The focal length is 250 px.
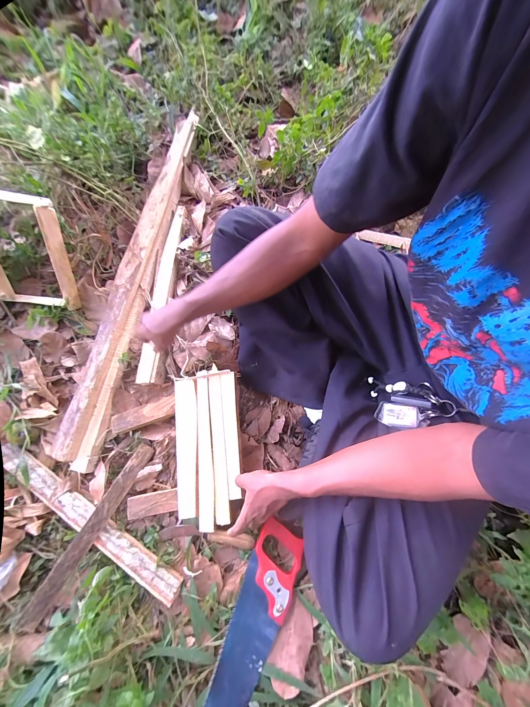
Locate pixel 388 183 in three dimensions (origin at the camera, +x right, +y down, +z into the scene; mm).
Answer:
(111, -153, 226)

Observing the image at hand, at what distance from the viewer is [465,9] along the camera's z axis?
0.14 meters

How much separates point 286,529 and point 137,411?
0.39 metres

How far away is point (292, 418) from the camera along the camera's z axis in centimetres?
56.2

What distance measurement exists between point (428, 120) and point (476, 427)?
0.30 metres

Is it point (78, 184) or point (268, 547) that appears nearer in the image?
point (268, 547)

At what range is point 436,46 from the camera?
0.16 meters

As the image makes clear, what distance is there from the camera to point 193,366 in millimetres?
582

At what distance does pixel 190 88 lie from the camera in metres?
0.72

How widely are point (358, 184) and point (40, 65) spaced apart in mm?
1162

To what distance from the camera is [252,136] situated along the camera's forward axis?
2.441 ft

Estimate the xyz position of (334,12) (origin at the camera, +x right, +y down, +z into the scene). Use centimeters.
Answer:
(22.6, -111.6, 82.3)

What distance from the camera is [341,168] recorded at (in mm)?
249

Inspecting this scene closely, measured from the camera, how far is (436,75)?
16.6 centimetres

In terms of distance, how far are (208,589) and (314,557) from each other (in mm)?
254

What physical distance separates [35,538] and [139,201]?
817 millimetres

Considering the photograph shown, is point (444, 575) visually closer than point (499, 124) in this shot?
No

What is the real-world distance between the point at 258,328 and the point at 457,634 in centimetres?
56.1

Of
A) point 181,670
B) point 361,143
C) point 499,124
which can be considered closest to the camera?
point 499,124

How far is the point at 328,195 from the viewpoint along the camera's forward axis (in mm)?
268

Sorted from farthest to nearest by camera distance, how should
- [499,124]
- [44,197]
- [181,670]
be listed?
[44,197]
[181,670]
[499,124]

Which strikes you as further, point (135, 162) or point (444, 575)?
point (135, 162)

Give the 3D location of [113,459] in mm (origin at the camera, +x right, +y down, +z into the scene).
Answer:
(-330, 232, 550)
